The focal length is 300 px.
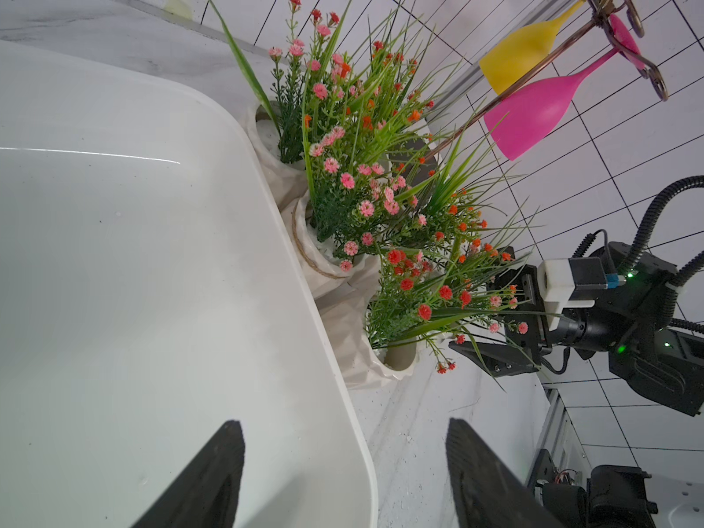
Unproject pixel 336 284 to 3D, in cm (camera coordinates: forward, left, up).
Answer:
(27.0, 1.4, -1.8)

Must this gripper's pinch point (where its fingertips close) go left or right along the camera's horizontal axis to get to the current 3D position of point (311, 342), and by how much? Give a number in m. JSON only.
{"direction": "left", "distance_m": 0.028}

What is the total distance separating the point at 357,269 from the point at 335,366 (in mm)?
79

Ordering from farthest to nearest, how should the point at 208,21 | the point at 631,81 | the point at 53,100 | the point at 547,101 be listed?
the point at 631,81
the point at 547,101
the point at 208,21
the point at 53,100

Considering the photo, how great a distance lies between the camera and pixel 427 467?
0.36 meters

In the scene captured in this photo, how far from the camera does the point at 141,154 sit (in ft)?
0.78

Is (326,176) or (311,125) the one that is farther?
(311,125)

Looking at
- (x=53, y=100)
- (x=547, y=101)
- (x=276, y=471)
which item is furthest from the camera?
(x=547, y=101)

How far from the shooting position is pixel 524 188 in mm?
703

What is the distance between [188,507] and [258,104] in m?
0.27

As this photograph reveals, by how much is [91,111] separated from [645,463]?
101.8 centimetres

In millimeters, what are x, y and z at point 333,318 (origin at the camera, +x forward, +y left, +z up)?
(273, 17, -47)

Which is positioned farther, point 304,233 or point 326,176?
point 304,233

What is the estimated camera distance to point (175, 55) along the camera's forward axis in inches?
12.12

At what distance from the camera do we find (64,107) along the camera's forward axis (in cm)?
18.4

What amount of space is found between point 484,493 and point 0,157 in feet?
0.99

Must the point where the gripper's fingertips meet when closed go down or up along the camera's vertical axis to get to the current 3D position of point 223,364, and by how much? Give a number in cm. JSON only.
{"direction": "down", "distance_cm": 2.7}

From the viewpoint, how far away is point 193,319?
0.756 feet

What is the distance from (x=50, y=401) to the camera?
0.16m

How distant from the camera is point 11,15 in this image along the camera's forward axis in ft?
0.71

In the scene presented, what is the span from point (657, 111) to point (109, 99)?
81.4cm

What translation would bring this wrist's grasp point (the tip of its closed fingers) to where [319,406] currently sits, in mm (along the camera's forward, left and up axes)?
(144, 22, -58)

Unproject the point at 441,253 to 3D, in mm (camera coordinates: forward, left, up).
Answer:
(301, -89, 10)

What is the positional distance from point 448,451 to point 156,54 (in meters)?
0.40

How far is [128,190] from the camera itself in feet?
0.74

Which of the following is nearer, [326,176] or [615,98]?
[326,176]

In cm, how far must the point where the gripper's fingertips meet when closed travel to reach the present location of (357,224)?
14.7
